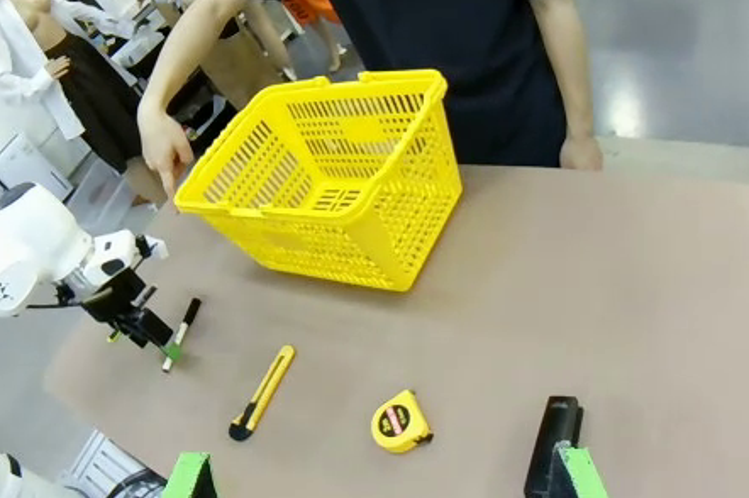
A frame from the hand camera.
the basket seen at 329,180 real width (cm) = 40
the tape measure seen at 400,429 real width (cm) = 6
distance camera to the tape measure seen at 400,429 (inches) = 26
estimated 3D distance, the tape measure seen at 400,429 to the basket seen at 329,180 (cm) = 49
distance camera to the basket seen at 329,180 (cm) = 100
